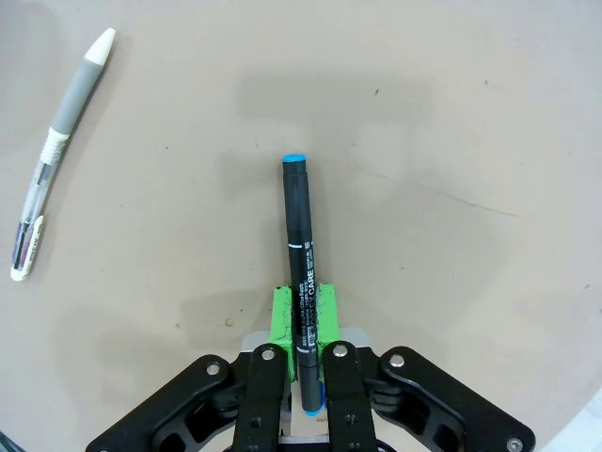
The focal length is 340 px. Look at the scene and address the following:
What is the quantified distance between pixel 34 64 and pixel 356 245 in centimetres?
18.4

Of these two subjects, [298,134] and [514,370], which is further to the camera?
[514,370]

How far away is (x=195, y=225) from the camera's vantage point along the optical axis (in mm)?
143

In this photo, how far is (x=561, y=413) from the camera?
195 millimetres

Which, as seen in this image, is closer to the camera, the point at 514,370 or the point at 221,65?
the point at 221,65

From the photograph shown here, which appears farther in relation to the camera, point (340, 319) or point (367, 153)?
point (340, 319)

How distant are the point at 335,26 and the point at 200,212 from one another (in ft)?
0.31

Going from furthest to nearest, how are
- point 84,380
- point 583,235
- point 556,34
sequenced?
point 84,380 → point 583,235 → point 556,34

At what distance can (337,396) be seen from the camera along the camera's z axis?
0.09m

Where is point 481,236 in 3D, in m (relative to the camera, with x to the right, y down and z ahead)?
(0.085, 0.001, 0.147)

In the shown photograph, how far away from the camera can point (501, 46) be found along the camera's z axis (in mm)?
120

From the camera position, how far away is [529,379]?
0.18 metres

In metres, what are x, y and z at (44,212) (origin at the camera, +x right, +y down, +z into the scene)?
(-0.131, -0.011, 0.140)

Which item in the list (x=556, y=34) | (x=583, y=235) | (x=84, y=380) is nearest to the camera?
(x=556, y=34)

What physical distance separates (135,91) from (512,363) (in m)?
0.25

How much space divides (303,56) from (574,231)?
167 mm

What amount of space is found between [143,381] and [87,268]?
0.238ft

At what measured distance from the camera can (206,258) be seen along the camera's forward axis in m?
0.15

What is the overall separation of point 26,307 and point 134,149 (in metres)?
0.13

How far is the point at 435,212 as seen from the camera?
14.3cm

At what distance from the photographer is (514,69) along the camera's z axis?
123mm

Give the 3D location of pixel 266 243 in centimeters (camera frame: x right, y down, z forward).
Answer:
(-1.5, 0.4, 14.6)

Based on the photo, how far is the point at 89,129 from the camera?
0.13 metres
